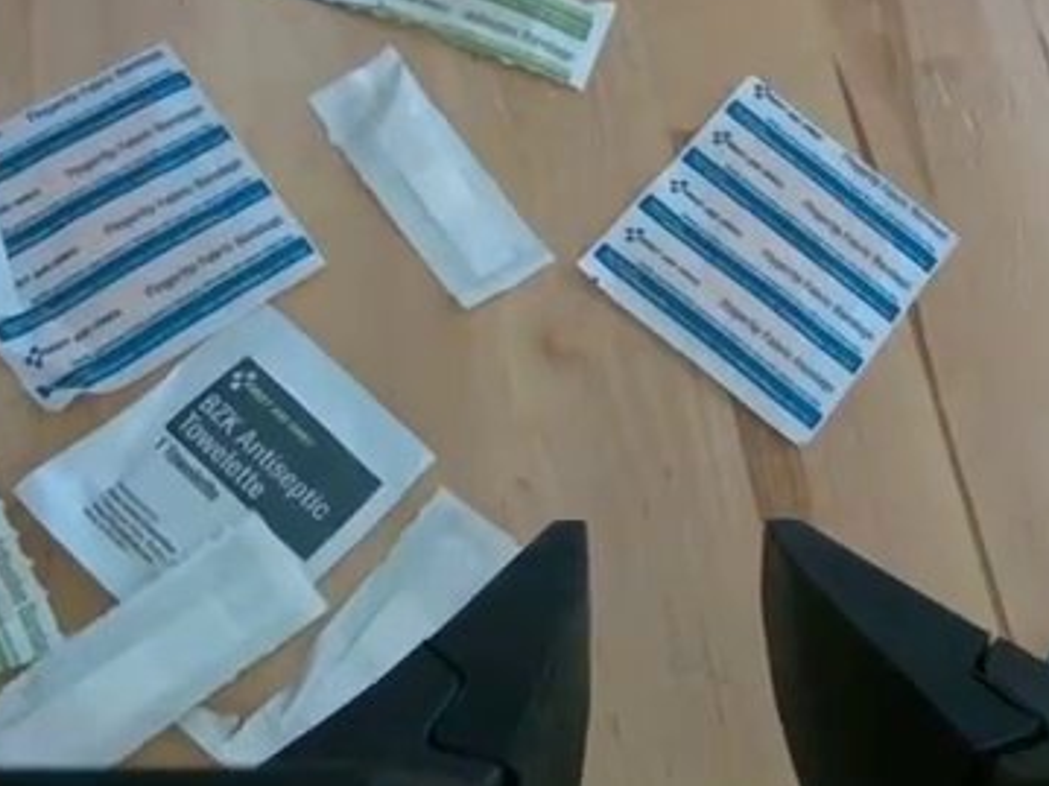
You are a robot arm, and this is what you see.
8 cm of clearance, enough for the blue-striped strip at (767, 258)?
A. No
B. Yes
B
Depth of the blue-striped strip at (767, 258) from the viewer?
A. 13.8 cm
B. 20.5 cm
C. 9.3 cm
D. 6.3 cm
B
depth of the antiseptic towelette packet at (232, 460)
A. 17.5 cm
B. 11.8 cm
A
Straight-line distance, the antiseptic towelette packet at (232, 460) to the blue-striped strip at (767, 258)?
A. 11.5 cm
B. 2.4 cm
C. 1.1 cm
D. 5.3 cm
A
